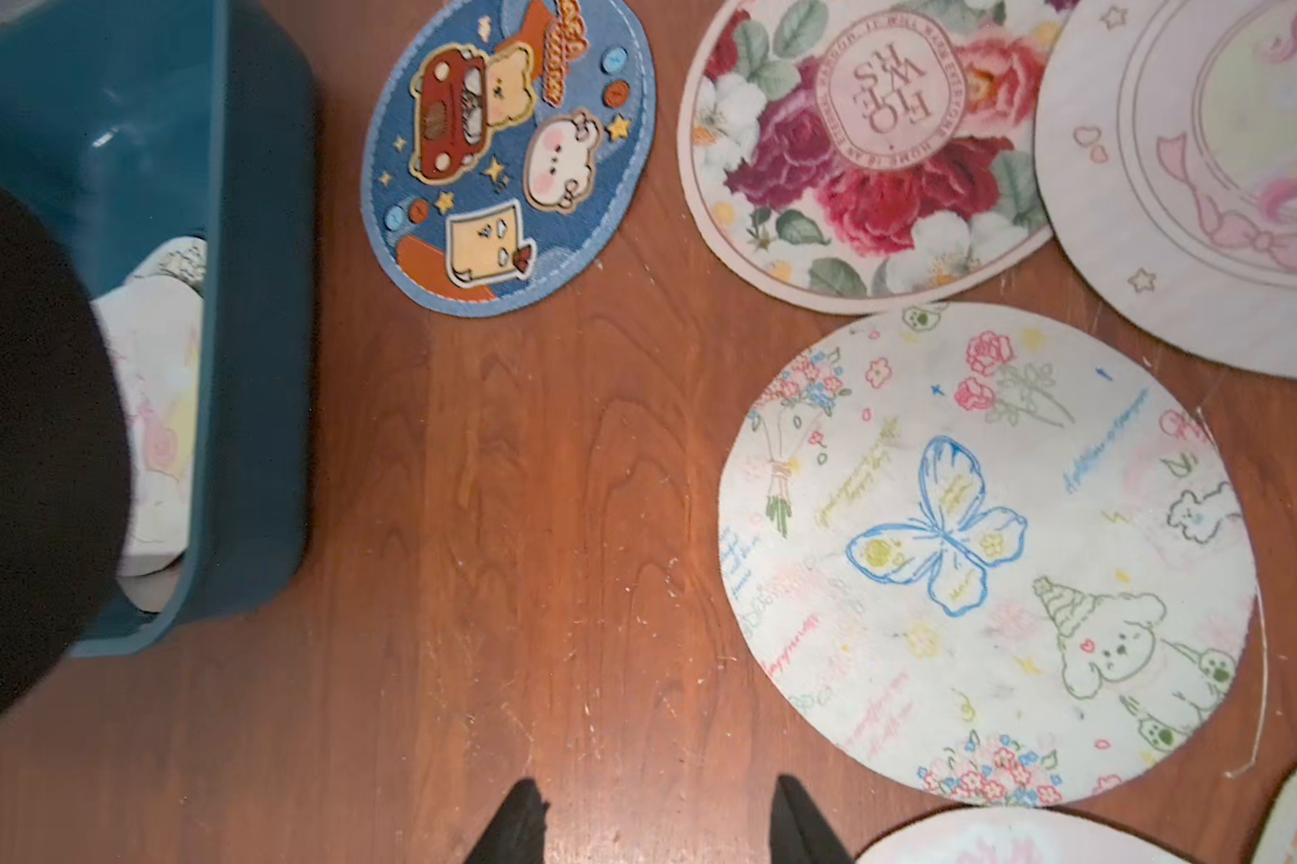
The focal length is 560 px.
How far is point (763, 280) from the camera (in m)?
0.25
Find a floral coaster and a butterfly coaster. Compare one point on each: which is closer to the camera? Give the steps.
Floral coaster: pixel (857, 109), depth ≈ 24.0 cm
Butterfly coaster: pixel (991, 569), depth ≈ 21.0 cm
Depths: 21.0 < 24.0
Answer: butterfly coaster
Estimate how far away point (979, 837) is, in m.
0.20
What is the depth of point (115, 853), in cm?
35.2
